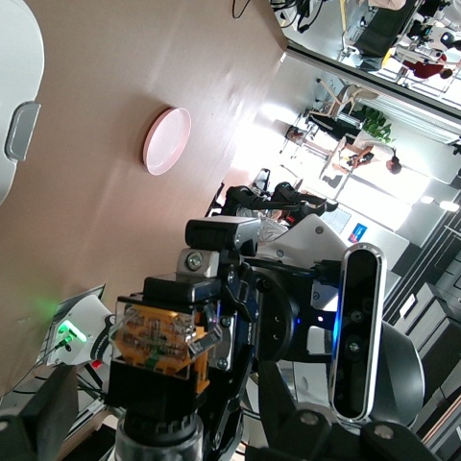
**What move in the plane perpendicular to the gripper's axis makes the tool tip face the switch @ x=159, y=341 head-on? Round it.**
It needs 1 cm left and 1 cm up.

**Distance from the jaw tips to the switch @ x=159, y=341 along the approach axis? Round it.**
1 cm from the fingertips.

